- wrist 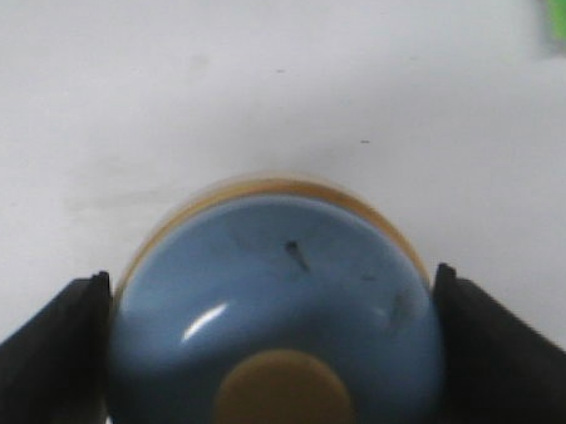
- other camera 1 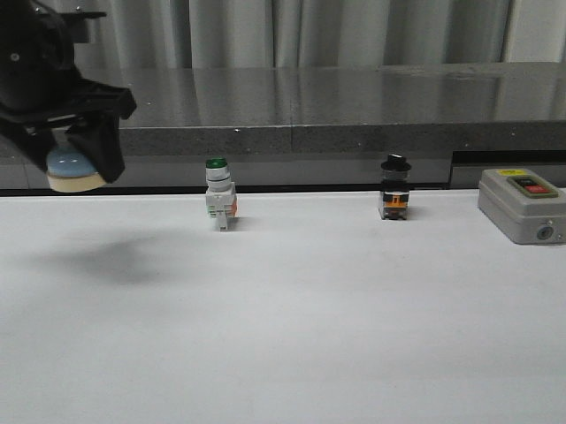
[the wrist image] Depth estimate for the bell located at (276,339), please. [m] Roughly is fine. 0.09m
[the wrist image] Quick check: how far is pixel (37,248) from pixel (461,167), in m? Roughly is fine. 0.15m
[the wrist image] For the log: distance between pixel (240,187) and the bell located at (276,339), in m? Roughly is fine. 0.03m
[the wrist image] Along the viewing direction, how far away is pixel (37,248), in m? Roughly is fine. 0.21m
